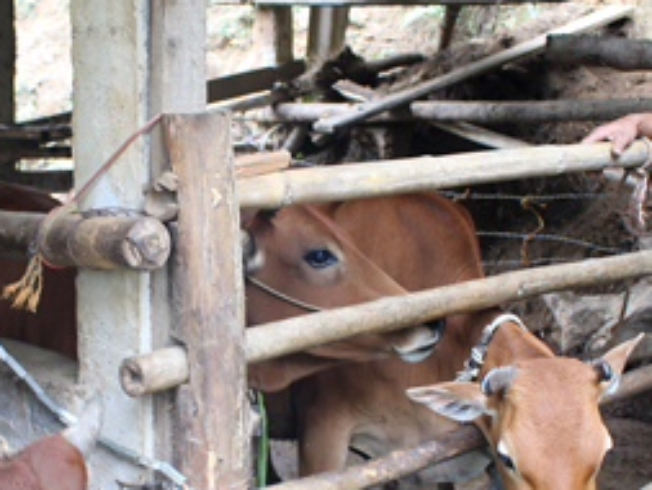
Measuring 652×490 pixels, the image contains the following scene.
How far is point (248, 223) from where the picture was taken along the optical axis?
423 centimetres

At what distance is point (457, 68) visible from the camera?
7.21 m

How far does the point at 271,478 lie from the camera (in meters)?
5.37

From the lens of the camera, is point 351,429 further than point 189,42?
Yes

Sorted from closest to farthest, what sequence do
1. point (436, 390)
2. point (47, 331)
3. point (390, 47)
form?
point (436, 390)
point (47, 331)
point (390, 47)

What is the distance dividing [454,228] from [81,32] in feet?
8.10

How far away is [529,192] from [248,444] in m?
5.04

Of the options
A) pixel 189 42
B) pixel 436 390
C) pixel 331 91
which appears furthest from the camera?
pixel 331 91

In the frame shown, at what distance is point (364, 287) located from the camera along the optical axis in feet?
13.7

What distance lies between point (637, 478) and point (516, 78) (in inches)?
113

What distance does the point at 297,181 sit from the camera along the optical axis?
290cm

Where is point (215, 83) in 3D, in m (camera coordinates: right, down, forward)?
(-0.77, -1.10, 7.89)

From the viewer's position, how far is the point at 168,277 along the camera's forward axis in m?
2.79

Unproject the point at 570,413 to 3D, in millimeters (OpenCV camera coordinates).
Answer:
(682, 475, 3232)

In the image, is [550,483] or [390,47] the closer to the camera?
[550,483]

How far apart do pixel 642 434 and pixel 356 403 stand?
2561 millimetres

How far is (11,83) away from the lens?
7325 millimetres

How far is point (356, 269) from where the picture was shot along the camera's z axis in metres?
4.21

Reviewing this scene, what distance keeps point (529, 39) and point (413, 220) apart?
110 inches

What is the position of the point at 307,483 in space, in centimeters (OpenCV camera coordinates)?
(-5, 64, 302)

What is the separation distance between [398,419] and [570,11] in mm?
8966

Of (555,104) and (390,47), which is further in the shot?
(390,47)

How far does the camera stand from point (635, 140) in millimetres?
3859
